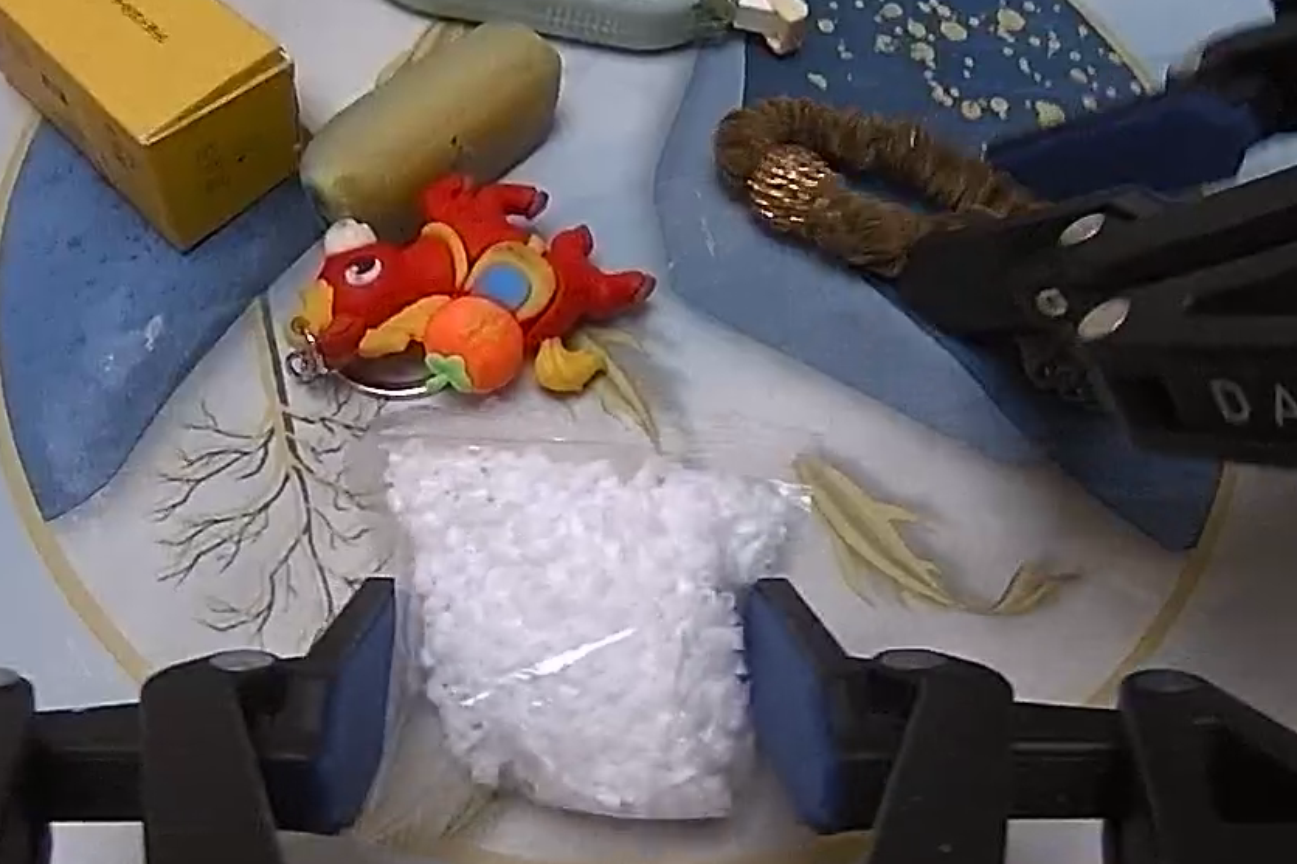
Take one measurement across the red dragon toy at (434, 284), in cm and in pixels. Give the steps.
Physical size ~ 5.4 cm
Edge pixels: (315, 277), (646, 297)
Size in the image = sqrt((646 - 315)**2 + (297 - 277)**2) = 332 px
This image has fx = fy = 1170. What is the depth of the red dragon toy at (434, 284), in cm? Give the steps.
Depth = focal length * physical size / size in the image = 1170 * 5.4 / 332 = 19.0 cm
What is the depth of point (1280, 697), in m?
0.167
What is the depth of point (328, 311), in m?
0.179
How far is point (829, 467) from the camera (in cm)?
18.7
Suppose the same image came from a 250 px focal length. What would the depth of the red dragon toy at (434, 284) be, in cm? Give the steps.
Depth = focal length * physical size / size in the image = 250 * 5.4 / 332 = 4.1 cm
